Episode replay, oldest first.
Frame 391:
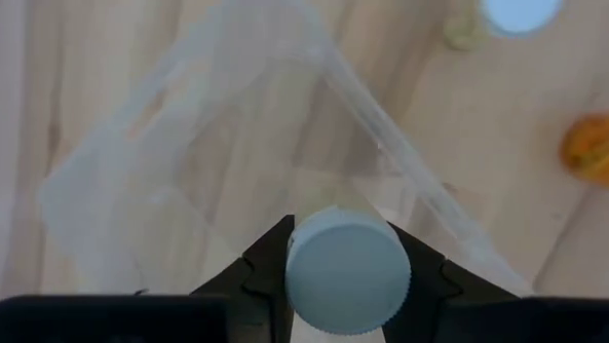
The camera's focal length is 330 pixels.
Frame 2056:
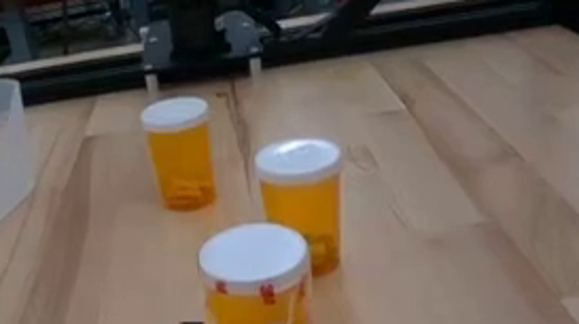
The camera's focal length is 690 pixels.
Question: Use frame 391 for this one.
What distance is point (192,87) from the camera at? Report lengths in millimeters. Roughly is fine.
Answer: 197 millimeters

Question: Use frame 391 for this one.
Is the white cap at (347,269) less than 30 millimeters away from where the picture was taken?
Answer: No

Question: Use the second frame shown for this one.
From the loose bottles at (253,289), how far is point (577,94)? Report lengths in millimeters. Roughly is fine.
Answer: 410 millimeters

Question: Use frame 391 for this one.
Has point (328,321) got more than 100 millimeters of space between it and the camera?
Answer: No

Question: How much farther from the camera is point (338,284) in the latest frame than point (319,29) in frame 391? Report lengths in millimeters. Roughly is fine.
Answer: 191 millimeters

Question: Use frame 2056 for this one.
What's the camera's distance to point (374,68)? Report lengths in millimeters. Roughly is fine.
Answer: 704 millimeters

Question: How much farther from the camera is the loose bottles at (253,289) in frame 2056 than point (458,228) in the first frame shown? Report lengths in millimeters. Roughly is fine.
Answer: 69 millimeters

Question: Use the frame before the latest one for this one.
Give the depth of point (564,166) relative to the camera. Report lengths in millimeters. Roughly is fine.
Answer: 190 millimeters

